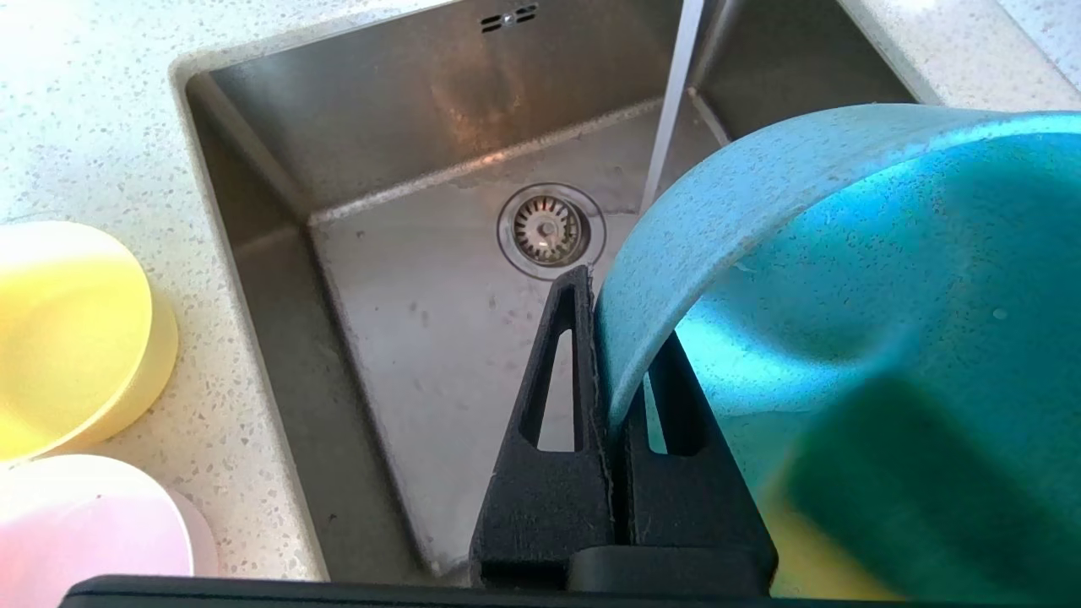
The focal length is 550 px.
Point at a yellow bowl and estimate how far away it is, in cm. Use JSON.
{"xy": [88, 323], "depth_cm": 30.4}
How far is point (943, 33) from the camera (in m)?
0.44
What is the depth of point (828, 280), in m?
0.16
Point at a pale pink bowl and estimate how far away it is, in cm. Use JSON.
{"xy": [91, 520], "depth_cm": 25.6}
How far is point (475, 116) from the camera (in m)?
0.56
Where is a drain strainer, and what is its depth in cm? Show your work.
Pixel: (550, 233)
Edge pixels: (501, 249), (598, 208)
Size in the image = sqrt((598 - 501)^2 + (249 - 208)^2) = 105 px
Actual size: about 12.2 cm
Distance = focal length * actual size / size in the image = 550 * 12.2 / 105 = 63.9 cm
